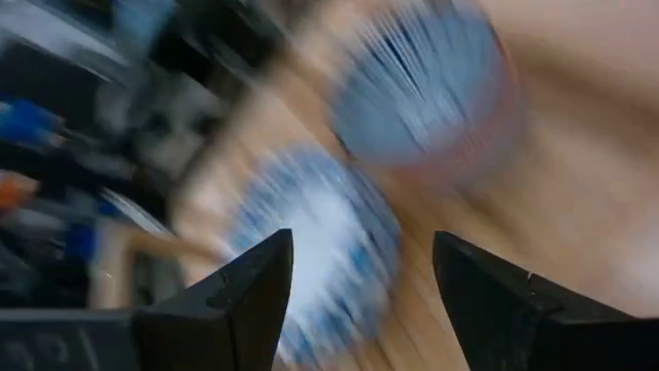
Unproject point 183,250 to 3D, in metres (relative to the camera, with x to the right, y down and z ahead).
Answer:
(-0.185, 0.078, 0.407)

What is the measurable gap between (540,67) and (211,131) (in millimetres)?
550

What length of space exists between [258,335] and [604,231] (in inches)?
8.84

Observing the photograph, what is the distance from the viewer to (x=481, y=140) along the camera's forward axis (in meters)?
0.236

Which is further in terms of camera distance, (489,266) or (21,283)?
(21,283)

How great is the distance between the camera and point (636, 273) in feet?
0.615

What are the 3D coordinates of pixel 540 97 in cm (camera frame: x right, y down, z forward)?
(16.2, -7.1, 26.4)

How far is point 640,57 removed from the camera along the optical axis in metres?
0.220

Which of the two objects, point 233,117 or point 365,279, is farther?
point 233,117

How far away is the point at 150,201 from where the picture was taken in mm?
660

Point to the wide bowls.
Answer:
[310,237]

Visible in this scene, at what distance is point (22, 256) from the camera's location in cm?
64.4

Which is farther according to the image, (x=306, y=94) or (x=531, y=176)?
(x=306, y=94)

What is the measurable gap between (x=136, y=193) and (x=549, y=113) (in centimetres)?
67.9

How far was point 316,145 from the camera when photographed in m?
0.425

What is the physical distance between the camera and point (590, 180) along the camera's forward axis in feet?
0.724

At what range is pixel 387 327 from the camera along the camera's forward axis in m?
0.271

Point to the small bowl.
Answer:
(432,82)

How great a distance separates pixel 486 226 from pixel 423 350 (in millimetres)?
104
